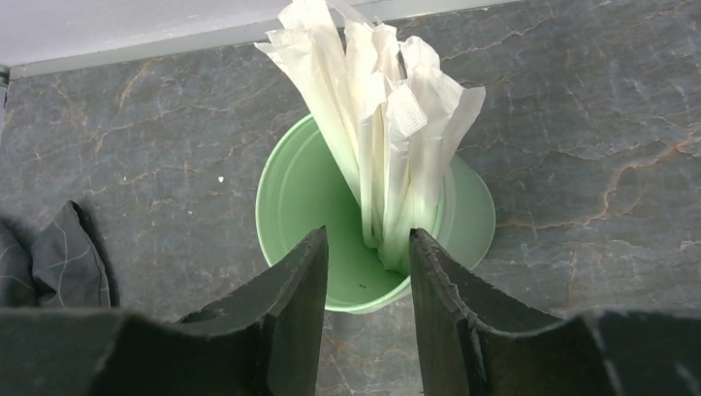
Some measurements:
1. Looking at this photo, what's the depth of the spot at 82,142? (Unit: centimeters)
The spot at 82,142 sits about 57.7 centimeters away.
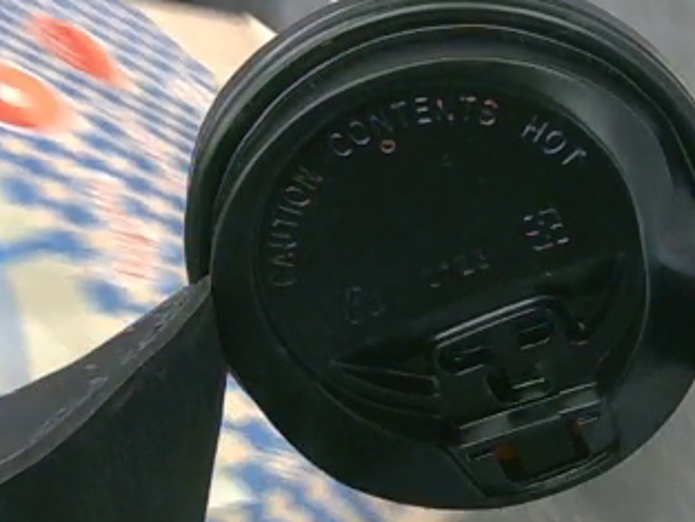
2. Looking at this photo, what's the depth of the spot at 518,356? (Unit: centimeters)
The spot at 518,356 sits about 14.9 centimeters away.
